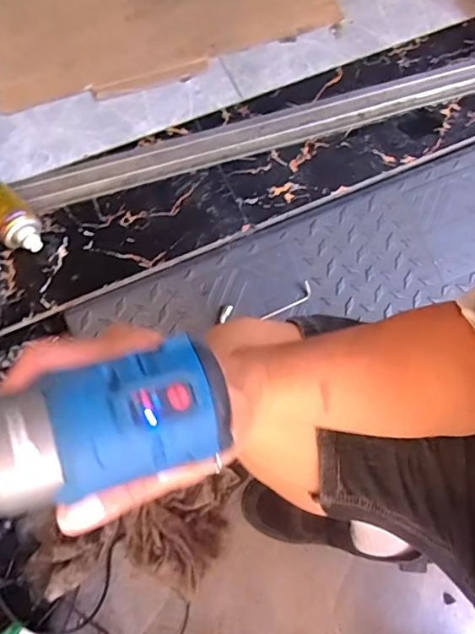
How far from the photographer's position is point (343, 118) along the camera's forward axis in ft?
3.030

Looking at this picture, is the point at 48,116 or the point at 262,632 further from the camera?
the point at 48,116

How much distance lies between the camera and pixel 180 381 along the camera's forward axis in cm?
21.1

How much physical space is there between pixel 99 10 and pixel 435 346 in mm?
1087

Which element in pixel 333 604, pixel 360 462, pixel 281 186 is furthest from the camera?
pixel 281 186

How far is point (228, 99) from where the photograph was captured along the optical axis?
976mm

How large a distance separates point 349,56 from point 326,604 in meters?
0.988

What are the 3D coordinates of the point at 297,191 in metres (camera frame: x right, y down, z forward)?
(0.108, -0.226, 0.884)

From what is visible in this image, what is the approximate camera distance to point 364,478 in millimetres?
419

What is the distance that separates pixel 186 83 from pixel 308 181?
32.7 centimetres

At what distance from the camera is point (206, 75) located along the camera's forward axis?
39.02 inches

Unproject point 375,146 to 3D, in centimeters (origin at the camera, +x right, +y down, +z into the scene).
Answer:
(25.8, -31.8, 90.1)

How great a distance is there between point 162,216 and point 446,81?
2.029ft

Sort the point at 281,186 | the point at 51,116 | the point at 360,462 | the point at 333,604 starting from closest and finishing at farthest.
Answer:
the point at 360,462
the point at 333,604
the point at 281,186
the point at 51,116

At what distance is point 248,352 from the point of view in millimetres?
336

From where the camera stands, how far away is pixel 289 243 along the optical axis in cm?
86.1

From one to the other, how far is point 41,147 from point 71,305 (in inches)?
12.71

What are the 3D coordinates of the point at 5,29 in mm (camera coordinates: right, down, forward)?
(-484, -608, 1099)

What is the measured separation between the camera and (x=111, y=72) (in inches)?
41.07

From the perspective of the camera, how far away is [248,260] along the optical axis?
857mm

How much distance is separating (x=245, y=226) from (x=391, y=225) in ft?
0.860

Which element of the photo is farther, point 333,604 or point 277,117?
point 277,117

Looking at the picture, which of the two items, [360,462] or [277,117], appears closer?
[360,462]
